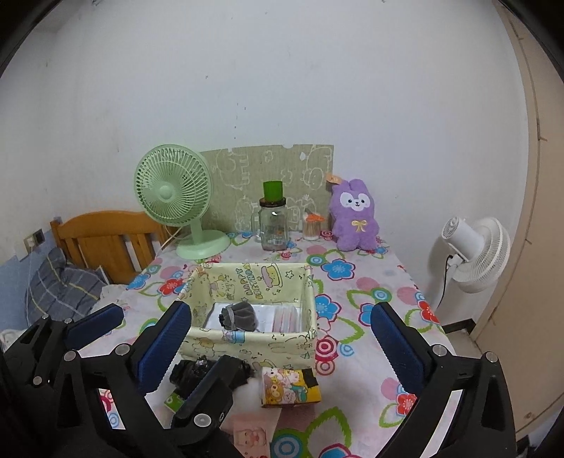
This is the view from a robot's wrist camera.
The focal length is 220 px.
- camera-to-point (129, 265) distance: 80.8 cm
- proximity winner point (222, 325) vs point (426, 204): point (222, 325)
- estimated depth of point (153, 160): 42.0 cm
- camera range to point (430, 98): 48.2 cm
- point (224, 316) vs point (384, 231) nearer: point (224, 316)
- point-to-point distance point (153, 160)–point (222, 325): 39.5 cm
